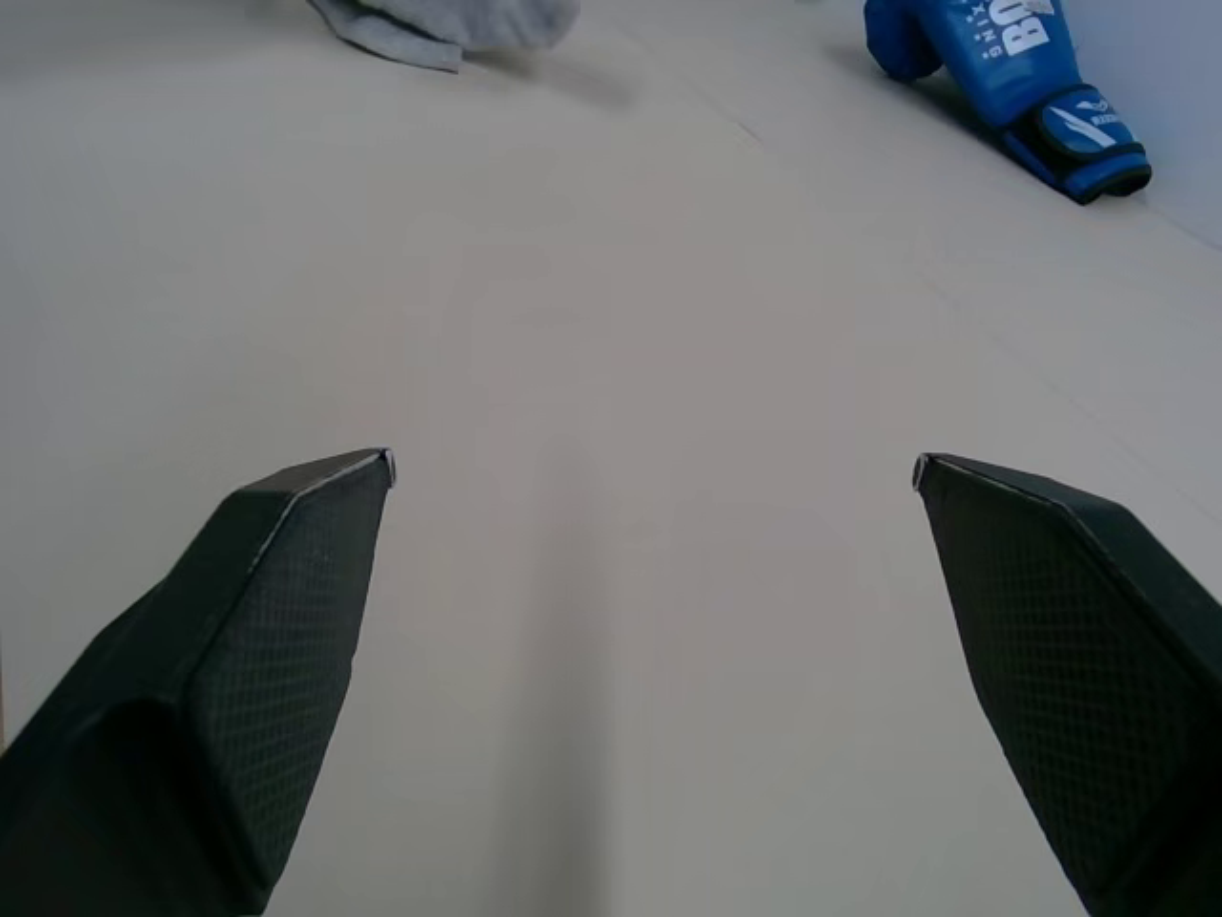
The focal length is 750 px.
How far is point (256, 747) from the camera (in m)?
0.06
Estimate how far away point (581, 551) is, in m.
0.18
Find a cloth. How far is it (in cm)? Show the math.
Pixel: (426, 33)
Edge pixels: (337, 35), (564, 35)
Size in pixels = 564 - 337 = 227 px
Real size ≈ 12.1 cm
Depth = focal length * real size / size in pixels = 750 * 12.1 / 227 = 40.0 cm
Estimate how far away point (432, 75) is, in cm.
39.1
